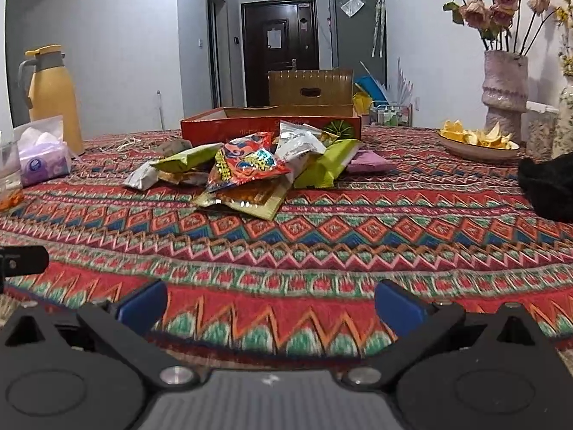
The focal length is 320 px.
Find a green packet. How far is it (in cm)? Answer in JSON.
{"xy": [325, 170], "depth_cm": 38.8}
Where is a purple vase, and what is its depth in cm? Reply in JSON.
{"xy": [506, 87], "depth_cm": 57.4}
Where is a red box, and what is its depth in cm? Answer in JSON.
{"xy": [219, 124], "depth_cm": 55.3}
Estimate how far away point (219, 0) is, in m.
3.647
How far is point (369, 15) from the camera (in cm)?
268.9
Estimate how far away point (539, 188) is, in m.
0.292
